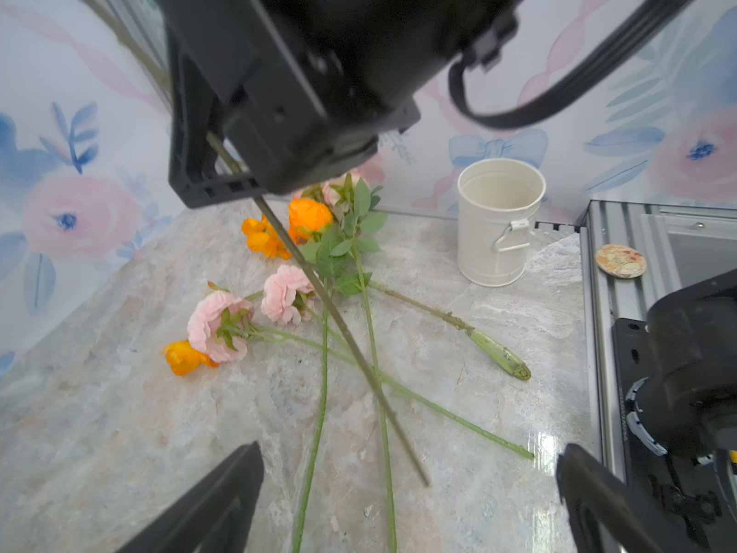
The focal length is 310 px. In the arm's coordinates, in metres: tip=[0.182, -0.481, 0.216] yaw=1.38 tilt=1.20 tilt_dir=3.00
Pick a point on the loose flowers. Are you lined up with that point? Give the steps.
Loose flowers: pixel (285, 293)
Going straight down, the gripper lands at: (439, 535)
Gap right in the image ~ -0.167 m
Gap up in the image ~ 0.217 m
Image right, in the arm's axes = (cos(yaw), sin(yaw)) = (cos(1.38), sin(1.38)) = (0.190, 0.982)
Image up, in the arm's axes = (-sin(yaw), cos(yaw)) = (-0.982, 0.190)
Move = gap right * image right + gap up * image up = -0.167 * (0.190, 0.982) + 0.217 * (-0.982, 0.190) = (-0.245, -0.123) m
Goal = tip + move = (0.182, -0.481) + (-0.245, -0.123) = (-0.063, -0.604) m
Distance to move = sqrt((-0.245)**2 + (-0.123)**2) = 0.274 m
Lined up (within 0.02 m)? 0.274 >= 0.02, so no
